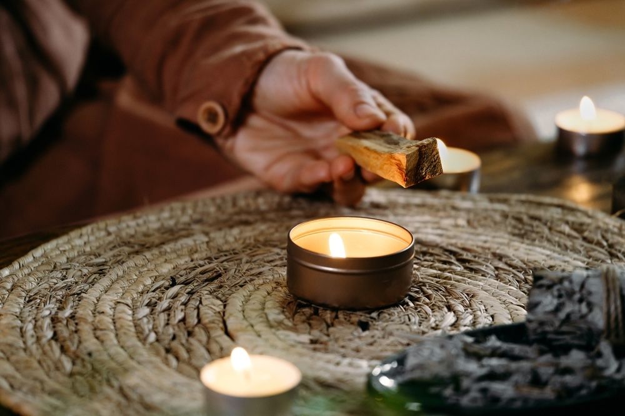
the metal candle tin near (x=353, y=272) width (real)	6 cm
estimated width of the wooden palo santo stick	2 cm
